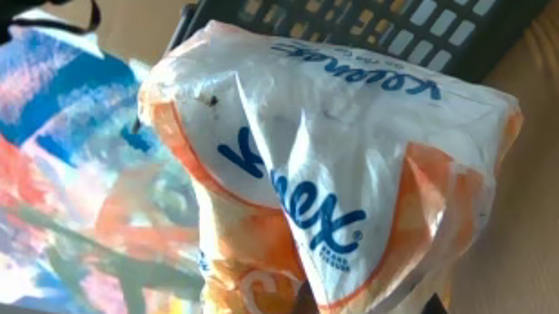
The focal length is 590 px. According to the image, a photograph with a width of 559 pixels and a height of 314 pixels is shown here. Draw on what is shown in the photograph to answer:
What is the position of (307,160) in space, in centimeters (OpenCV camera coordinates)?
(0.4, 0.0, 7.9)

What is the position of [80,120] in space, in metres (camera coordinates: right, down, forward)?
(-0.365, -0.070, 1.148)

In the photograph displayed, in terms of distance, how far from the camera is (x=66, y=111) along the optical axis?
1137mm

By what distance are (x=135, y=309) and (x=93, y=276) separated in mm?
129

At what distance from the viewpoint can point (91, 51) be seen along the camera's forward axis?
1061 mm

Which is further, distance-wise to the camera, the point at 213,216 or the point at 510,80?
the point at 510,80

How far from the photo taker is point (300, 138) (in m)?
0.080

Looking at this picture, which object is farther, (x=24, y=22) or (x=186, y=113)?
(x=24, y=22)

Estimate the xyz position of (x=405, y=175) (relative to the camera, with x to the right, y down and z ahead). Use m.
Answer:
(0.016, 0.002, 0.075)

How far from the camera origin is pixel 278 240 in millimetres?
101

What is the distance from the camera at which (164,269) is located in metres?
1.354

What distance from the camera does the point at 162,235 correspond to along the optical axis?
1.298 m

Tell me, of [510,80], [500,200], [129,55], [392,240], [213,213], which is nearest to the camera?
[392,240]

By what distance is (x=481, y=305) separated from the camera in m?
0.428

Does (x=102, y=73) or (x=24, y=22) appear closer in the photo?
(x=24, y=22)

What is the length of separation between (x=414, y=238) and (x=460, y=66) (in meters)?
0.515

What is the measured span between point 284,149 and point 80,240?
4.341 feet

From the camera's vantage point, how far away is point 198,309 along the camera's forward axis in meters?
1.417

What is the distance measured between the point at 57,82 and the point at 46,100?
0.048 metres

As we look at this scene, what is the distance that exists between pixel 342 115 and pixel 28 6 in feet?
1.375

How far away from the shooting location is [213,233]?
0.104 meters

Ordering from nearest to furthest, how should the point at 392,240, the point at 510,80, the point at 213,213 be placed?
the point at 392,240
the point at 213,213
the point at 510,80

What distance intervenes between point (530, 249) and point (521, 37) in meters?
0.225
